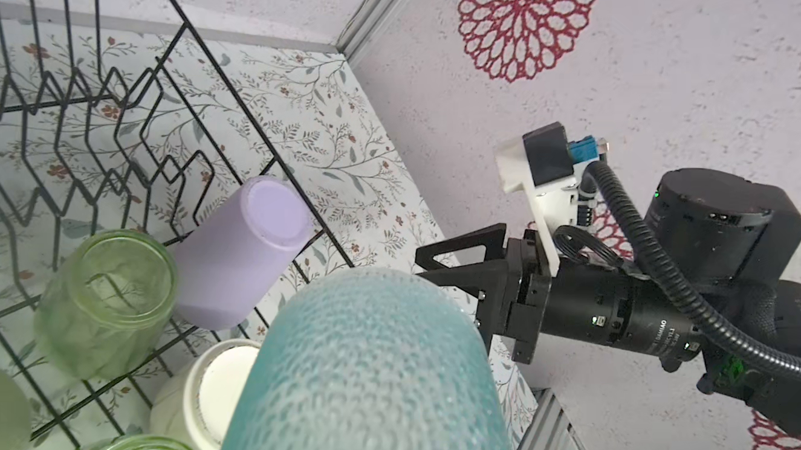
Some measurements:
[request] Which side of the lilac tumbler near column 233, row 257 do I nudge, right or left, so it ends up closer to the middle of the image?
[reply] Left.
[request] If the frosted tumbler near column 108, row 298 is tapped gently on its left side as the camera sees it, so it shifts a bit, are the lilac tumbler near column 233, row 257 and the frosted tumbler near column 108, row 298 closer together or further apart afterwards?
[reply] Closer together.
